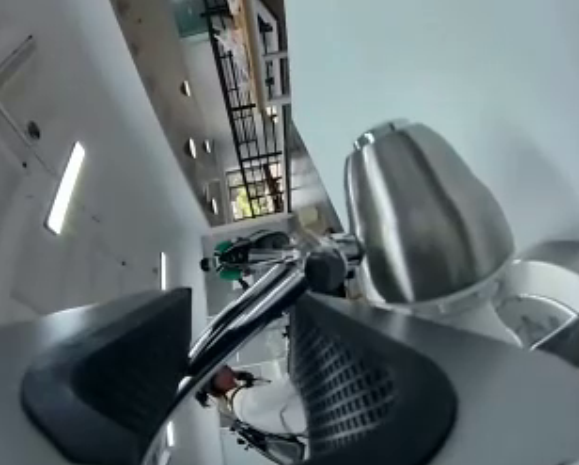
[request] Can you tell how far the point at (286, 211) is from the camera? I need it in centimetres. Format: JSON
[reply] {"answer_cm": 589.7}
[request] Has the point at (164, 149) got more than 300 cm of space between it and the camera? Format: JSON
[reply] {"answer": true}
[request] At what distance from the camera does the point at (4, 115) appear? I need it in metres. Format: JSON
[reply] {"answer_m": 1.587}
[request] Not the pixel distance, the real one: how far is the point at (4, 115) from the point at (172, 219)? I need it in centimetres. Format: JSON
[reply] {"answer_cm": 420.2}
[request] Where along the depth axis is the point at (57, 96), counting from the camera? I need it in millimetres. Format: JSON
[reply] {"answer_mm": 2972}
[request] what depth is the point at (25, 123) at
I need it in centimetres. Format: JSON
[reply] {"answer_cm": 235.2}
